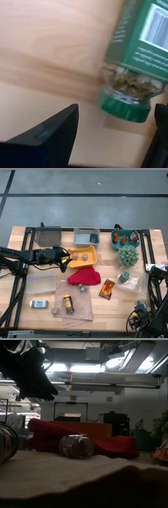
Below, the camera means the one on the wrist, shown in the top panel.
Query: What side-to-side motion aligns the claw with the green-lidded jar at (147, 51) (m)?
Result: 0.017 meters to the right
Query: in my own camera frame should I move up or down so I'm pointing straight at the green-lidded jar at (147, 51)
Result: up
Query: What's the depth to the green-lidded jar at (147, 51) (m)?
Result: approx. 0.095 meters
